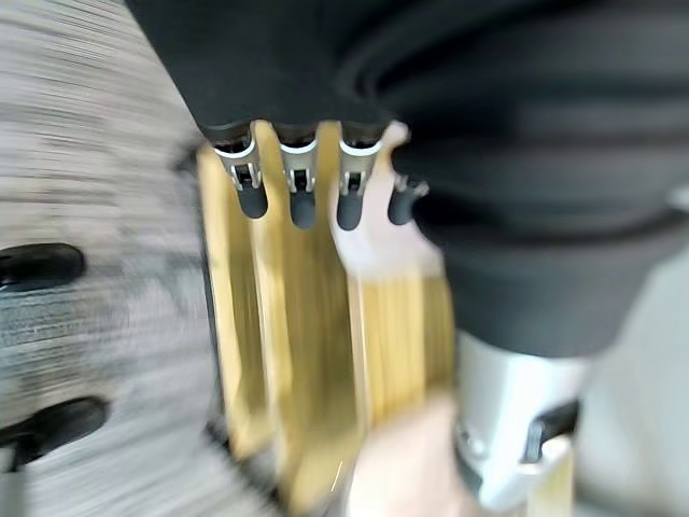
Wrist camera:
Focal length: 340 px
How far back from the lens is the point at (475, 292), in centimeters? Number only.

11.3

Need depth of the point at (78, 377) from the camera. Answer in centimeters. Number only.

53.6

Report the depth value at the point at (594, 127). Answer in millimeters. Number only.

57

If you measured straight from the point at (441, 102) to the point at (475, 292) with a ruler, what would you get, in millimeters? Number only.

67

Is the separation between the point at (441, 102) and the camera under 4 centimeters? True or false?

False

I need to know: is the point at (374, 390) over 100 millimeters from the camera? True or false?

True

